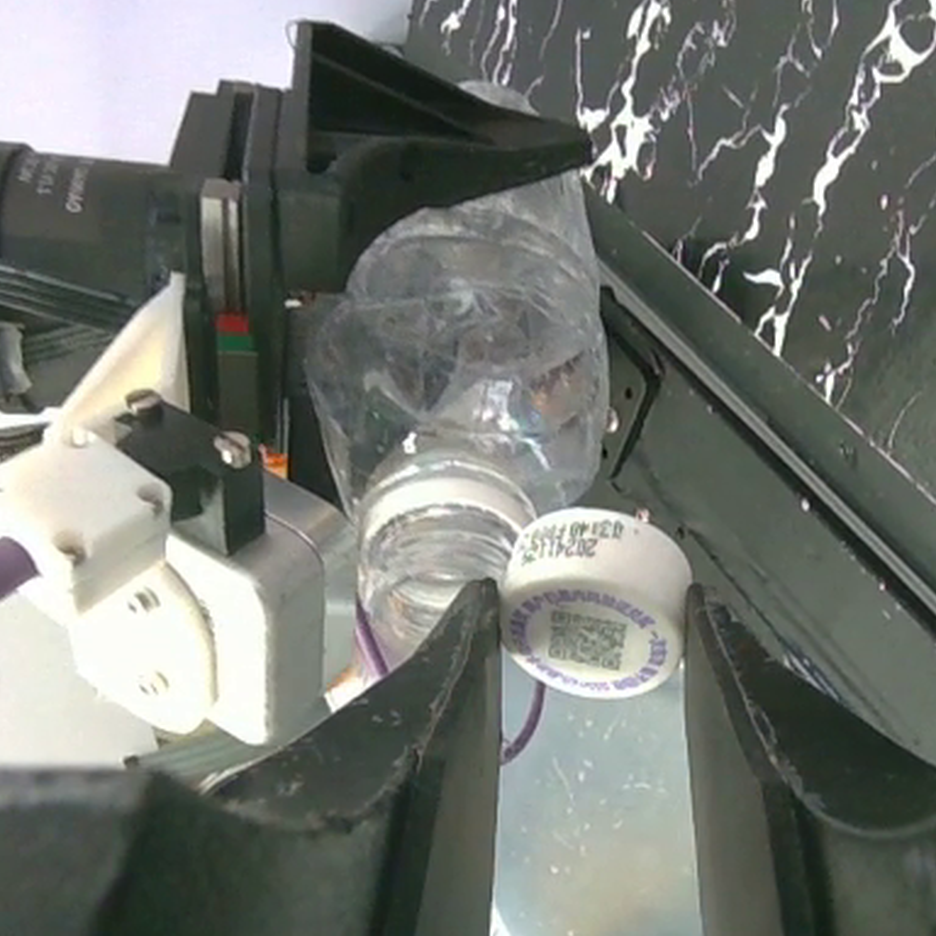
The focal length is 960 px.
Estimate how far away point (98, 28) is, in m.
0.601
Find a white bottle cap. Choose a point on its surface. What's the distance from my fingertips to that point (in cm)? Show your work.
Where the fingertips would meet: at (597, 598), depth ≈ 14.9 cm
White bottle cap: at (595, 583), depth ≈ 13.4 cm
Forward = object depth - fingertip depth = 13.4 - 14.9 = -1.5 cm
Right of the fingertips ≈ 0.0 cm
Down from the fingertips ≈ -0.4 cm
Straight-line distance = √(forward² + right² + down²) = √((-1.5)² + 0.0² + (-0.4)²) = 1.6 cm
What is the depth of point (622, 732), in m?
0.550
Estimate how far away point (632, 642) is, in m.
0.140
